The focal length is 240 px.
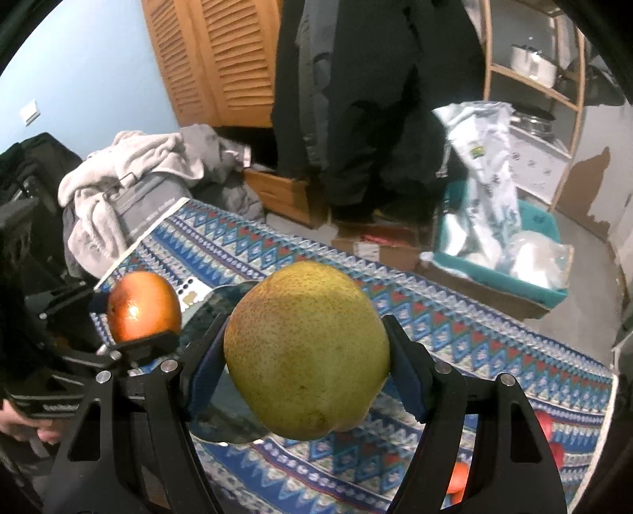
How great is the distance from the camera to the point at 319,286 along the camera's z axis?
92 millimetres

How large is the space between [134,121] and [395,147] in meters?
1.11

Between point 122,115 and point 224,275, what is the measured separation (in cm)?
99.0

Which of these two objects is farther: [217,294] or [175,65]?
[175,65]

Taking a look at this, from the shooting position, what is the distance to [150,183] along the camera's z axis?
20.59 inches

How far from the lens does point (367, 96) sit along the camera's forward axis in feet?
1.25

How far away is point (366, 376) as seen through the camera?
7.8 centimetres

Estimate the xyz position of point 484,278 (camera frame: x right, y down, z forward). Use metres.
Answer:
(0.349, 0.044, 0.384)

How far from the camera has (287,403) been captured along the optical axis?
7.0 centimetres

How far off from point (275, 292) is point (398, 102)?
47.8 centimetres

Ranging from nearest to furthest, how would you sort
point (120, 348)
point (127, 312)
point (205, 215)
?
point (120, 348) → point (127, 312) → point (205, 215)

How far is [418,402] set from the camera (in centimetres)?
6.2

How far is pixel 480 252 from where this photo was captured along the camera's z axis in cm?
42.3

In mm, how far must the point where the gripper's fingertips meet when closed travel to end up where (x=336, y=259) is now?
282

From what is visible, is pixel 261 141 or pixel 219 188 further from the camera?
pixel 261 141

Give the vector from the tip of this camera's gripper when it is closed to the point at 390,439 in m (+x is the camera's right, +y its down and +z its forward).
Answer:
(0.103, 0.191, 0.096)

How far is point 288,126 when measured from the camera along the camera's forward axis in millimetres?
568

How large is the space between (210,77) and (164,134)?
1.058 feet

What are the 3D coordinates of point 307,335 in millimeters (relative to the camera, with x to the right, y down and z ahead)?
(1, 26, 77)

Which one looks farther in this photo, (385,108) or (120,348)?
(385,108)

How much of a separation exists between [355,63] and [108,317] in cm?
51.8

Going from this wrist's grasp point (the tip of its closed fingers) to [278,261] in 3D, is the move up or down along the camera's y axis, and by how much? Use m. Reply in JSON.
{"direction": "up", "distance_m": 0.026}

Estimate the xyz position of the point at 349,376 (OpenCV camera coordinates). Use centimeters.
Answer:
(1.5, 4.1, 7.4)

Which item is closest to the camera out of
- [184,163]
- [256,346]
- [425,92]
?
[256,346]

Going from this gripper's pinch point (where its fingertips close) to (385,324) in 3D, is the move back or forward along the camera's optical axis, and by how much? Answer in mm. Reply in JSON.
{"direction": "back", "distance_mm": 28}

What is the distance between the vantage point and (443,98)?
0.36 m

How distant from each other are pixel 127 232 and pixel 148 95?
0.80 metres
